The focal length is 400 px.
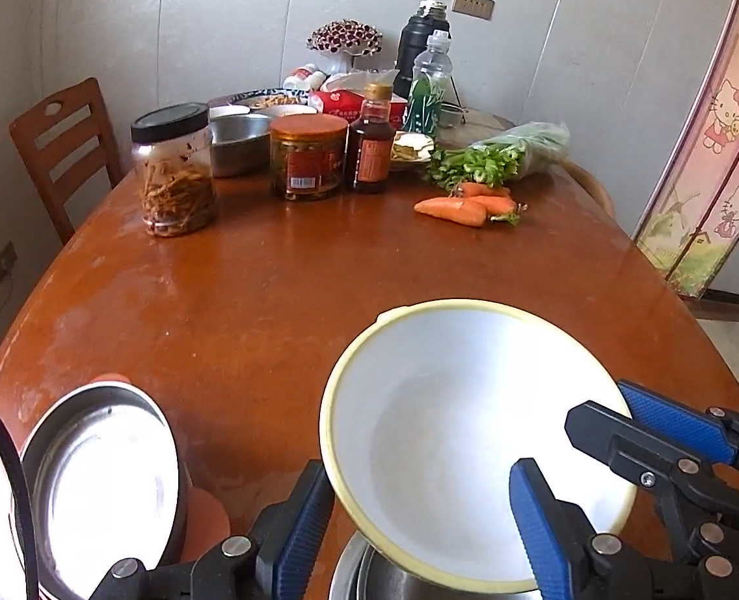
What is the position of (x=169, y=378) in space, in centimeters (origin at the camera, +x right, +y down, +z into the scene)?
(-15.7, 5.4, 27.8)

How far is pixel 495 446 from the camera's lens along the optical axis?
0.148 metres

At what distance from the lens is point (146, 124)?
13.75 inches

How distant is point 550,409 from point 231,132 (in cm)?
62.5

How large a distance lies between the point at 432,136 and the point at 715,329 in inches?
87.34

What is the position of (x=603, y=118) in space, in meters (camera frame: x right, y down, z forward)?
(0.825, -0.719, 1.195)

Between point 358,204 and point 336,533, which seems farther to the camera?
point 358,204

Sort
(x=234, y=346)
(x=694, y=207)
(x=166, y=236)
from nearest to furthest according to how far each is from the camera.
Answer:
(x=234, y=346) → (x=166, y=236) → (x=694, y=207)

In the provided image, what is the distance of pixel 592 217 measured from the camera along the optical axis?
23.63 inches

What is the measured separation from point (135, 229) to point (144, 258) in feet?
0.261

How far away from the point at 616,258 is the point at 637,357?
214 millimetres

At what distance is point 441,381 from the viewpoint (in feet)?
0.521

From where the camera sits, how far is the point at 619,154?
129.9 centimetres

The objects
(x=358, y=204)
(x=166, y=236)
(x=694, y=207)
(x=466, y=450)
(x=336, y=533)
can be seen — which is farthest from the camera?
(x=694, y=207)

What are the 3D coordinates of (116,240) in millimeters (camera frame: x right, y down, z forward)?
(-313, -84, 419)

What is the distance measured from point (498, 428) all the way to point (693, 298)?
2616mm

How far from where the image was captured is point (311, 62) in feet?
3.413

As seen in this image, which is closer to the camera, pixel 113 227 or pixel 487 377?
pixel 487 377

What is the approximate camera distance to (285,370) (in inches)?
11.59

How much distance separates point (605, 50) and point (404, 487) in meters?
1.513

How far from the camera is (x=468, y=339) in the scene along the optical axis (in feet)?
0.526

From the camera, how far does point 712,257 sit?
1670 millimetres

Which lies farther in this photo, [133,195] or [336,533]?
[133,195]
